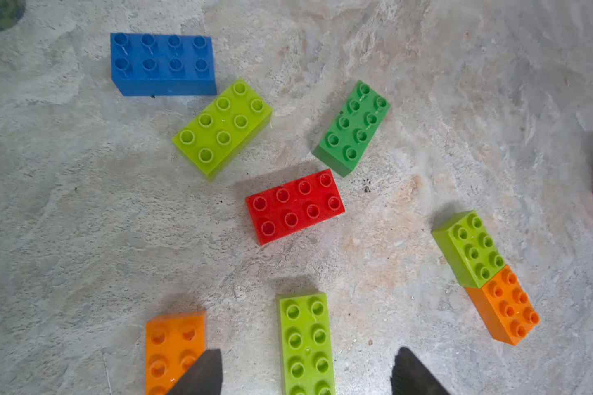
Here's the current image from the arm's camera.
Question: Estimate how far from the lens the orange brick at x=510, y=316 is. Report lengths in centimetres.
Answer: I'd estimate 20 centimetres.

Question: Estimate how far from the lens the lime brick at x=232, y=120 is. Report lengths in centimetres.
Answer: I'd estimate 18 centimetres.

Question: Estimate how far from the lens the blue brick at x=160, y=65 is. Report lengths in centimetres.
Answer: I'd estimate 18 centimetres.

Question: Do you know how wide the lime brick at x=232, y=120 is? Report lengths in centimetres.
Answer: It measures about 3 centimetres.

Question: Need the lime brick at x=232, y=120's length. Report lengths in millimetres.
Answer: Roughly 60 millimetres.

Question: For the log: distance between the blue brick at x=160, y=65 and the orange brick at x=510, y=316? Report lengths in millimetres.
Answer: The distance is about 293 millimetres.

